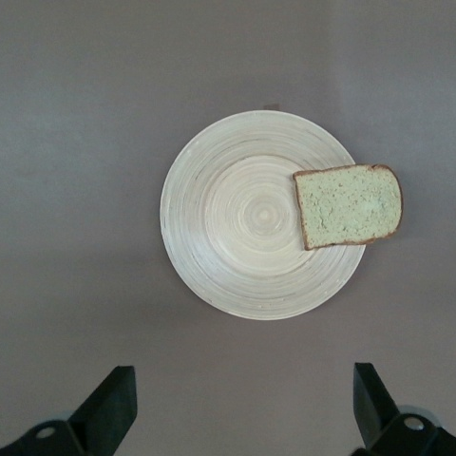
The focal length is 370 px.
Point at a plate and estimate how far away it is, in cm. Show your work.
Pixel: (230, 218)
Edge pixels: (247, 112), (272, 319)
Span in the image = sqrt((272 - 247)^2 + (319 - 112)^2) = 209 px
Actual span: about 30.5 cm
Depth = focal length * actual span / span in the image = 370 * 30.5 / 209 = 54.0 cm
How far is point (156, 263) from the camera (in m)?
0.58
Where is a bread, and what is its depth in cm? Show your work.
Pixel: (350, 204)
Edge pixels: (301, 211), (401, 199)
Span in the image = sqrt((401 - 301)^2 + (211 - 199)^2) = 101 px
Actual span: about 13.9 cm
Depth = focal length * actual span / span in the image = 370 * 13.9 / 101 = 50.9 cm
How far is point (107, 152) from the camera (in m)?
0.56
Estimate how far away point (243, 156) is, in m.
0.54
